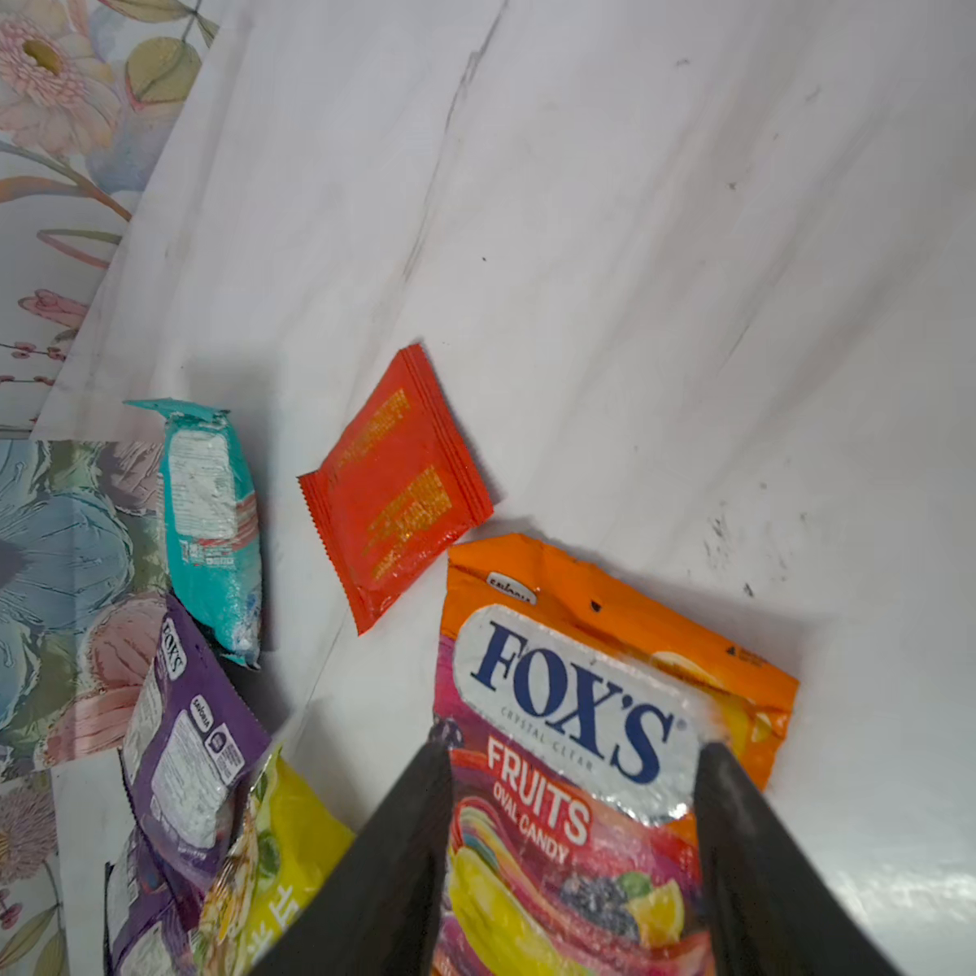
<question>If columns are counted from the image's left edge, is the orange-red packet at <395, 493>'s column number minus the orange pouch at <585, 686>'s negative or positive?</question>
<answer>negative</answer>
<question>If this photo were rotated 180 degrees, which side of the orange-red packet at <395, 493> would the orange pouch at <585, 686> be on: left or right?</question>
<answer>left</answer>
